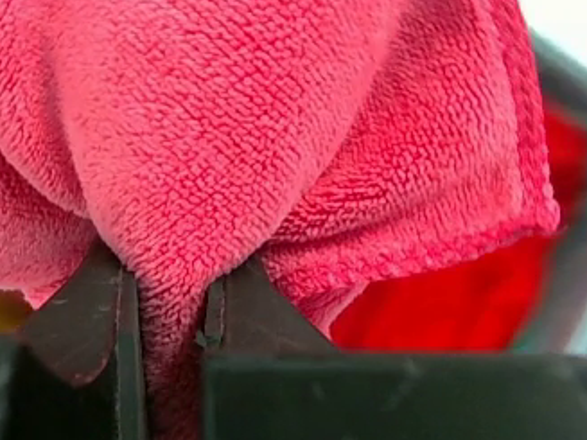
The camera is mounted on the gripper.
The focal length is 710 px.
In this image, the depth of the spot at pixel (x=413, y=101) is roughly 122 millimeters.
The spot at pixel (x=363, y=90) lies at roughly 120 millimeters from the camera.
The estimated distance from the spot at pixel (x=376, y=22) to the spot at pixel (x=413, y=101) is 16 millimeters.
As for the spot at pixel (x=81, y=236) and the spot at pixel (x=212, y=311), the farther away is the spot at pixel (x=81, y=236).
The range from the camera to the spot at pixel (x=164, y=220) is 106 millimeters.
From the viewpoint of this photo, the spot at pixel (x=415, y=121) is 122 millimeters away.
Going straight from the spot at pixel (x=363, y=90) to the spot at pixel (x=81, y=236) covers 63 millimeters.
